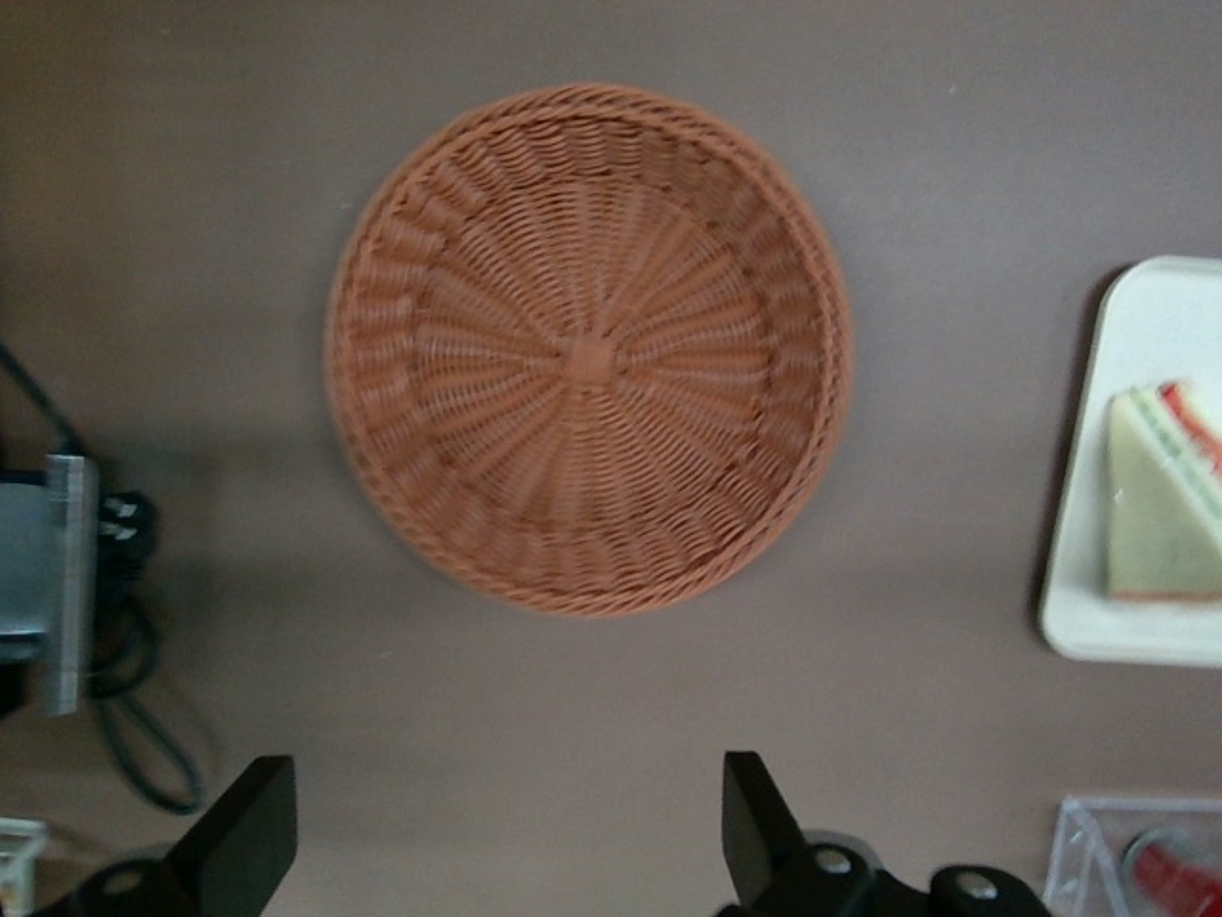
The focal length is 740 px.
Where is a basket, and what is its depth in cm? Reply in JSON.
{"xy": [587, 350], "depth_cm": 45.1}
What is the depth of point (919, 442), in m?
0.483
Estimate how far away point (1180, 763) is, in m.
0.533
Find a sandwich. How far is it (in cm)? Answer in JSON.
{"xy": [1163, 491], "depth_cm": 48.6}
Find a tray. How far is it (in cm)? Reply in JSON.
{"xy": [1133, 631], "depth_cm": 51.0}
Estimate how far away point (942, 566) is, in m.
0.500
